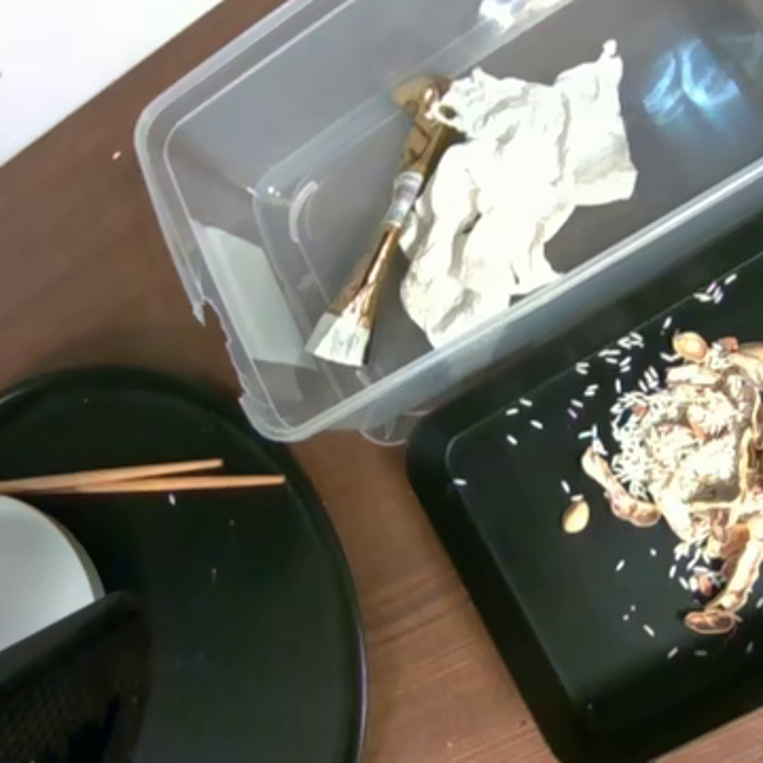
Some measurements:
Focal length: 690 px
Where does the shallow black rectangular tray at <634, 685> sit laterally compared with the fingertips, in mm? 78 mm to the right.
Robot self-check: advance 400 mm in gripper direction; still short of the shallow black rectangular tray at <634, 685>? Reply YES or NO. NO.
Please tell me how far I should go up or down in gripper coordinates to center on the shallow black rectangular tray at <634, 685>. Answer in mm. 209 mm down.
